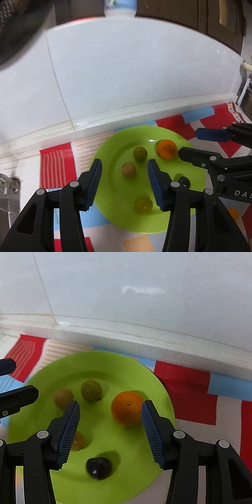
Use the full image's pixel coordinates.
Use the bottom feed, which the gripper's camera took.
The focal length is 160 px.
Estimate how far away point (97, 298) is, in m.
0.209
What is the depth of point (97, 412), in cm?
19.9
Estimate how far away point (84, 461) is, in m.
0.157
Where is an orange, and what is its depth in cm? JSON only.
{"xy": [127, 407], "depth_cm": 16.7}
